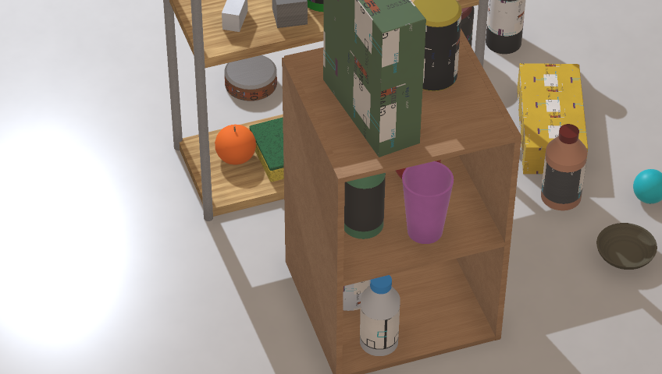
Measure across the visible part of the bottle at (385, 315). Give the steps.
Actual span ≈ 5.4 cm
Edge pixels: (361, 314), (399, 316)
Span in the image = √((399 − 361)² + (316 − 314)²) = 38 px
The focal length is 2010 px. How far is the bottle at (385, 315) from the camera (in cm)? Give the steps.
Distance from the camera = focal length × actual span / span in the image = 2010 × 5.4 / 38 = 285.6 cm
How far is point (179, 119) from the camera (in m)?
3.12
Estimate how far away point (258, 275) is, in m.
2.99
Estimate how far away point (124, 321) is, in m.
2.93
